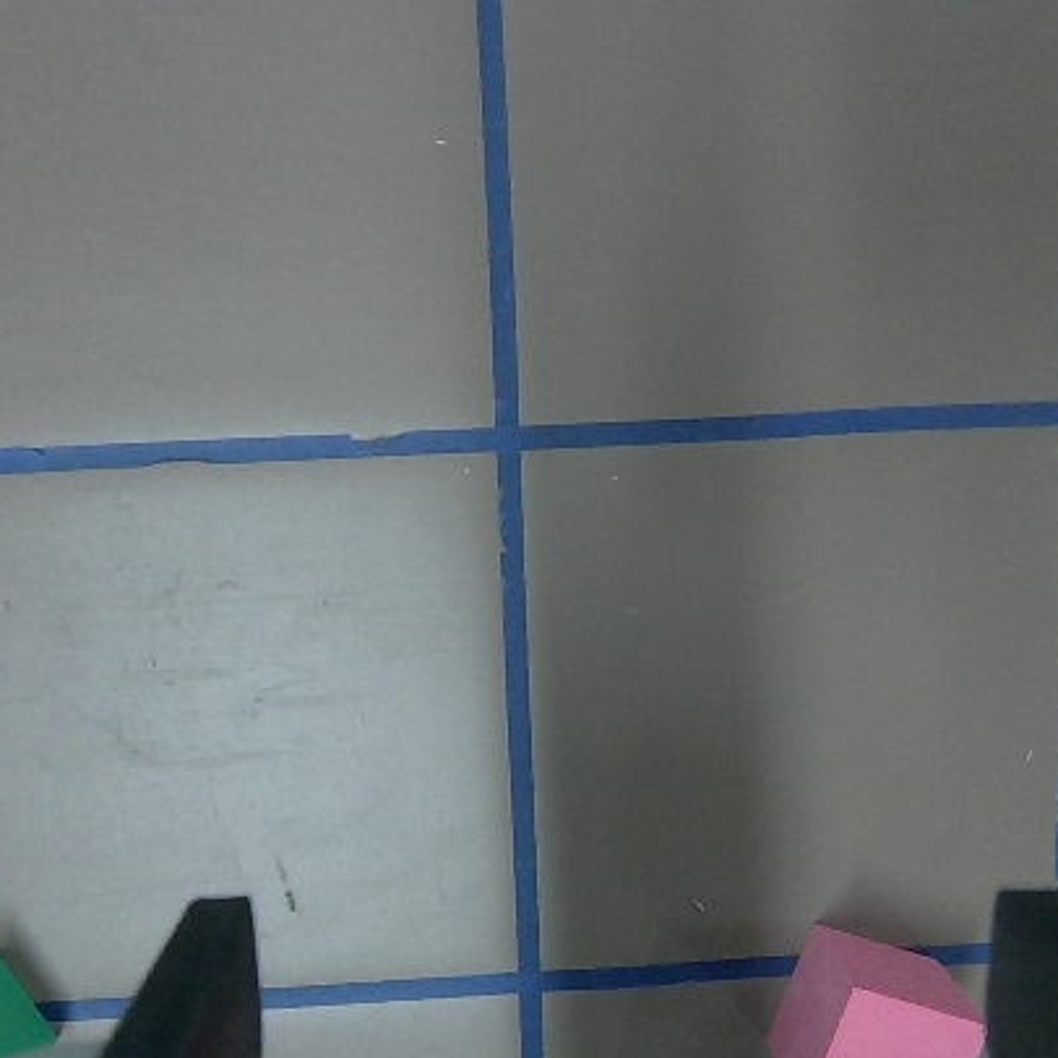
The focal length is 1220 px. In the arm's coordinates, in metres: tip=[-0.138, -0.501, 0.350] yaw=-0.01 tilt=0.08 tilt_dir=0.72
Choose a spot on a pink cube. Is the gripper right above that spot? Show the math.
Pink cube: pixel (874, 1041)
Spot straight below the gripper: (529, 586)
Offset right in the picture ≈ 0.135 m
Offset up in the picture ≈ -0.182 m
Picture right, in the arm's axes = (cos(yaw), sin(yaw)) = (cos(-0.01), sin(-0.01)) = (1.000, -0.010)
Picture up, in the arm's axes = (-sin(yaw), cos(yaw)) = (0.010, 1.000)
Move = offset right × picture right + offset up × picture up = 0.135 × (1.000, -0.010) + (-0.182) × (0.010, 1.000) = (0.133, -0.183) m
New position = tip + move = (-0.138, -0.501) + (0.133, -0.183) = (-0.005, -0.684) m
Distance to move = √(0.133² + (-0.183)²) = 0.226 m
Lined up (within 0.02 m)? 0.226 ≥ 0.02, so no
